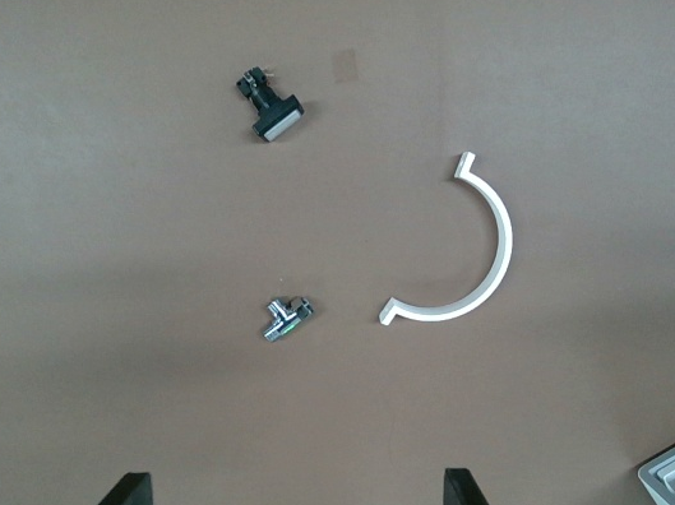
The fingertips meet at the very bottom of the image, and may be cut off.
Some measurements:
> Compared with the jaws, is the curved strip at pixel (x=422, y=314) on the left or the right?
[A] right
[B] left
[A] right
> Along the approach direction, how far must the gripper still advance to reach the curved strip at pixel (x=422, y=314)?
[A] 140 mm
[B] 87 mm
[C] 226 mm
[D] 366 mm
[D] 366 mm
